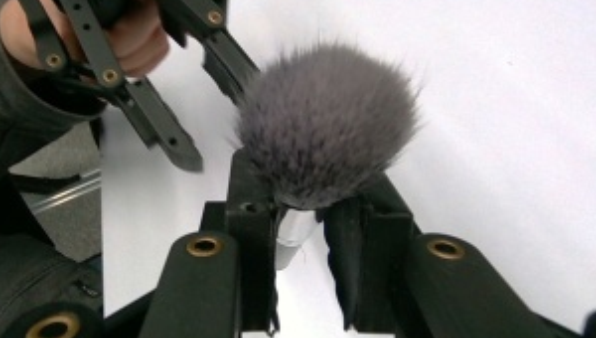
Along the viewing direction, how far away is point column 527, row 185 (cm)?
about 24.5 centimeters
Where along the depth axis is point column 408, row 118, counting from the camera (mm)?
about 79 millimeters
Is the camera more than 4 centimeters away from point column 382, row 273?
yes
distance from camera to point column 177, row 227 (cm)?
about 28.5 centimeters
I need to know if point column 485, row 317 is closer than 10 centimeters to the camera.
yes
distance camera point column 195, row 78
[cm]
about 38.0 centimeters
